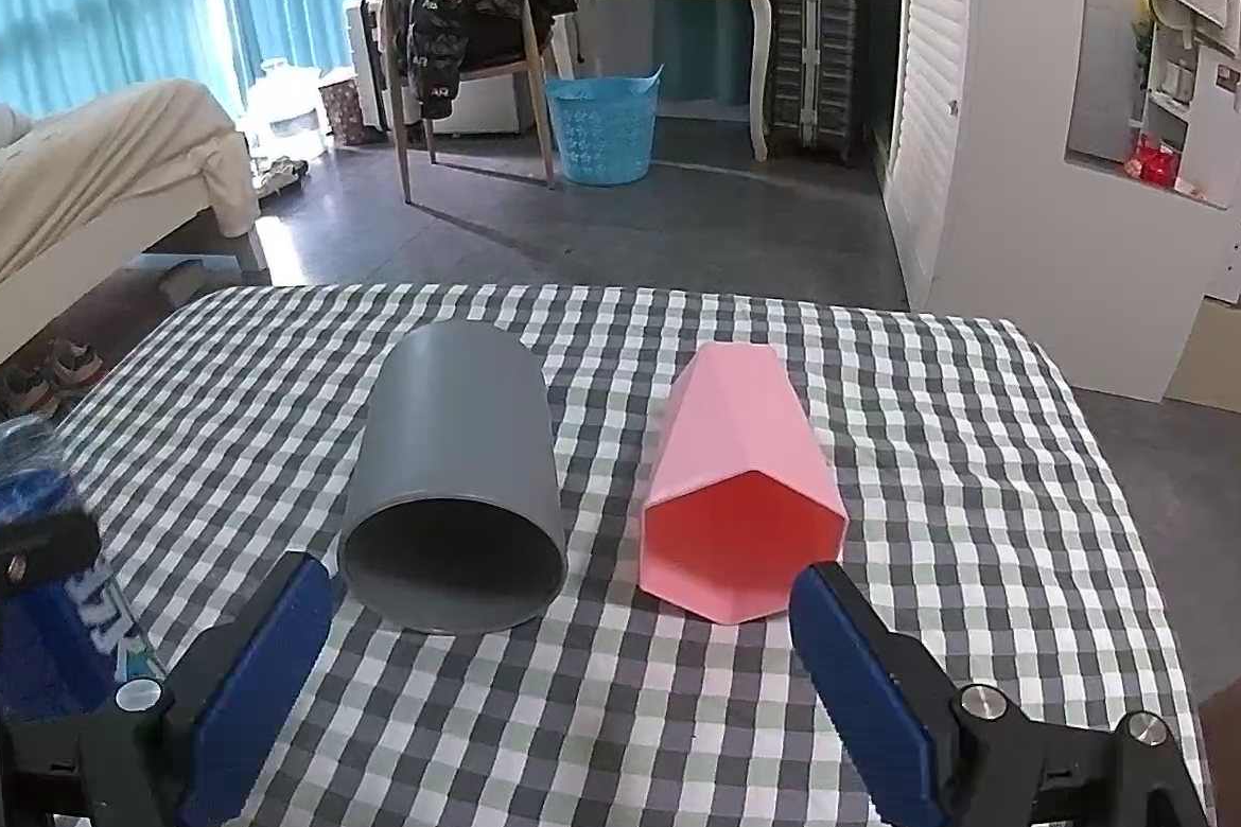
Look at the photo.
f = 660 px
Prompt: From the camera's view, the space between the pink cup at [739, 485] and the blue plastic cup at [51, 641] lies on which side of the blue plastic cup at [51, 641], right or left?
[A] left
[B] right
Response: [B]

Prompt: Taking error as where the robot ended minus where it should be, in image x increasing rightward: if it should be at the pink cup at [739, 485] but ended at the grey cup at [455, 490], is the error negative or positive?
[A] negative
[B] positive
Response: [A]

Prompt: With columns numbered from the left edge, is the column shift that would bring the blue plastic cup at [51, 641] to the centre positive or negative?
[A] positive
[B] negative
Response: [A]

